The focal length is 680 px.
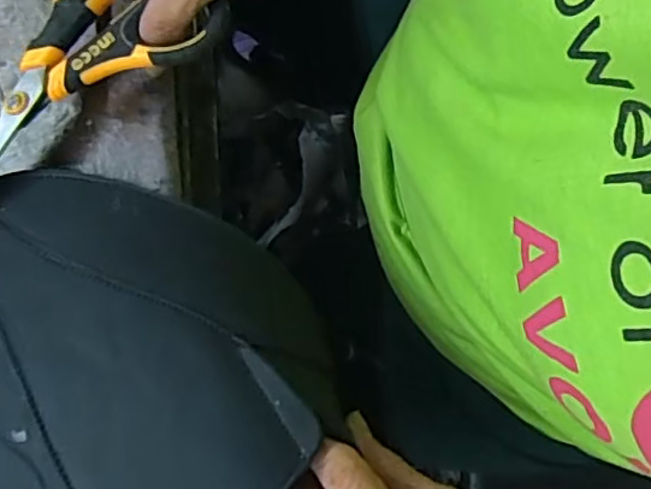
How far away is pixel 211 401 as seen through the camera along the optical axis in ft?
0.982

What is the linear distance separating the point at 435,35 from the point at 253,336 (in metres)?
0.159

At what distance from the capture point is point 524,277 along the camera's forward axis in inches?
9.69

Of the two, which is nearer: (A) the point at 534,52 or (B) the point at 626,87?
(B) the point at 626,87

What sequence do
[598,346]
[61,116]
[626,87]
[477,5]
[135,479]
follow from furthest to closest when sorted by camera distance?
[61,116]
[135,479]
[477,5]
[598,346]
[626,87]

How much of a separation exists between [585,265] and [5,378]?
23.6 cm

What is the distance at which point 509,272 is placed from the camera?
255mm

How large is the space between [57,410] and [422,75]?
8.40 inches

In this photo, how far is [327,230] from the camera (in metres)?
1.089

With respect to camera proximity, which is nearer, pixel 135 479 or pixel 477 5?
pixel 477 5

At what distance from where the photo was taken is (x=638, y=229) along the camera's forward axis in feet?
0.649

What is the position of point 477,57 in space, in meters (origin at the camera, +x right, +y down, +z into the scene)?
(0.062, -0.076, 0.263)

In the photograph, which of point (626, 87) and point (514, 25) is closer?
point (626, 87)

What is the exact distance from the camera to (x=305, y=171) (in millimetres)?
1111

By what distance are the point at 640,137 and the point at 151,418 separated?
218mm

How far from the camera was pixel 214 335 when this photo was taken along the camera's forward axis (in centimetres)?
31.0

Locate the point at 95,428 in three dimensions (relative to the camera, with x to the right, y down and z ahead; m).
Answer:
(-0.091, 0.072, 0.295)

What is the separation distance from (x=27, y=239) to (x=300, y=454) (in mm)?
157

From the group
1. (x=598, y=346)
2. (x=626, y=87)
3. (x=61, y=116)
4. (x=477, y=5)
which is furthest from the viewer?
(x=61, y=116)

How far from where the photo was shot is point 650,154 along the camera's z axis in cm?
19.9

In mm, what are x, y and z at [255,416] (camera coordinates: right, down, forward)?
(-28, 69, 298)

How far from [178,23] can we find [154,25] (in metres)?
0.012

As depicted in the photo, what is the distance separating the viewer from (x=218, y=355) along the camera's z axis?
0.307 meters
